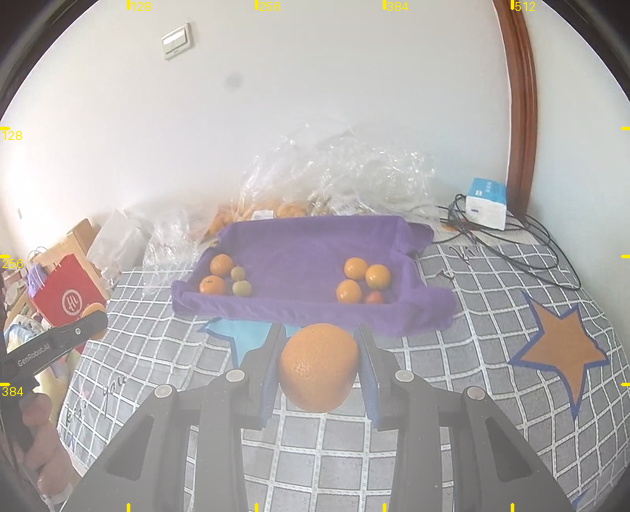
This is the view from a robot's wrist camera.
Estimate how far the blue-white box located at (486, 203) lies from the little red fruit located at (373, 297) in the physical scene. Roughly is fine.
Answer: 313 mm
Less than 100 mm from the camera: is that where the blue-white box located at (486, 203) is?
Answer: No
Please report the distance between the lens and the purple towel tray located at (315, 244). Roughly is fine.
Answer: 417 mm
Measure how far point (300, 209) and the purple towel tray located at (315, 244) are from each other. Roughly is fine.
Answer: 118 mm
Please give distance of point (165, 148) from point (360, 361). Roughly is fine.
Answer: 693 mm
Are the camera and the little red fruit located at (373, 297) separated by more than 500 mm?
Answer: No
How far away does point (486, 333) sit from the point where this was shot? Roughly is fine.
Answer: 227 mm
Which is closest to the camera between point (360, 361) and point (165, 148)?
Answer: Point (360, 361)
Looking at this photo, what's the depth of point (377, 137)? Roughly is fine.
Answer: 464 mm
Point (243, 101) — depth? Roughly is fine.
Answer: 432 mm
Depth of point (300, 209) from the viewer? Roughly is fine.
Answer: 495 mm
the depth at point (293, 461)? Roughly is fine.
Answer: 168 mm
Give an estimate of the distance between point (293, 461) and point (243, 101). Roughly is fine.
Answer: 628 mm
